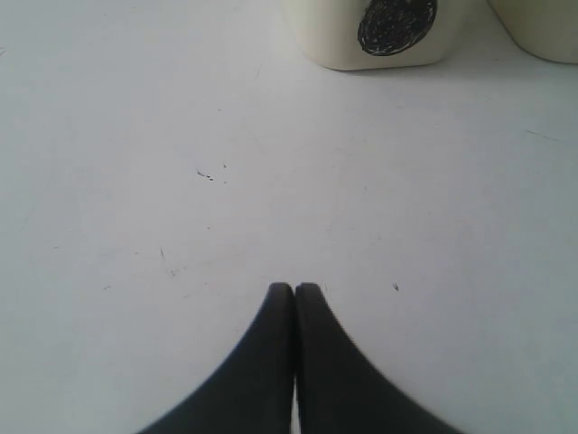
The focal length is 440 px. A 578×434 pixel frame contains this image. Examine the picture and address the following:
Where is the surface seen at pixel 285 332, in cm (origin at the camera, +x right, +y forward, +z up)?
(0.0, 9.0, -2.7)

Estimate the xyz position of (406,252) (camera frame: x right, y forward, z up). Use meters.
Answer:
(0.072, 0.268, -0.034)

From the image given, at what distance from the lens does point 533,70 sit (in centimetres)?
42.9

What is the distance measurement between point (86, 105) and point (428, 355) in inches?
12.00

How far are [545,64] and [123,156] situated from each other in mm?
398

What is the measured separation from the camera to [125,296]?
0.778 ft

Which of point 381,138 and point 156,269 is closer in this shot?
point 156,269

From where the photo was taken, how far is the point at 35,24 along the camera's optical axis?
0.44m

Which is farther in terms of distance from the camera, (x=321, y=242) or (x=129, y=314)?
(x=321, y=242)

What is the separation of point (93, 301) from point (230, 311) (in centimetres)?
7.2

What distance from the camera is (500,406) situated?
208mm

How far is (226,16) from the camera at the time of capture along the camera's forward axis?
47.3 cm

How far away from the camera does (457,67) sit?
42.8 cm

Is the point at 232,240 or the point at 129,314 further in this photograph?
the point at 232,240

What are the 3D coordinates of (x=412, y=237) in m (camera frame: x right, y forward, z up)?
(0.078, 0.277, -0.025)

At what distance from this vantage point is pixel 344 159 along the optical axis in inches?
12.84

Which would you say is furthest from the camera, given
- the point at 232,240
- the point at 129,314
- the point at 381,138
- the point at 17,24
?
the point at 17,24

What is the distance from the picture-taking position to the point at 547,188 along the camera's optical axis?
0.32m

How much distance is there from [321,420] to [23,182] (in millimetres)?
293

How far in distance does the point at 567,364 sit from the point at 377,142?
0.19 m

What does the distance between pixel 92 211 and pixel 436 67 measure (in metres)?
0.33

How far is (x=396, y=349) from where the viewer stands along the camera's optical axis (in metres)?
0.22

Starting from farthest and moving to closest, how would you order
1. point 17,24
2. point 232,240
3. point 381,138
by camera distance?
point 17,24
point 381,138
point 232,240
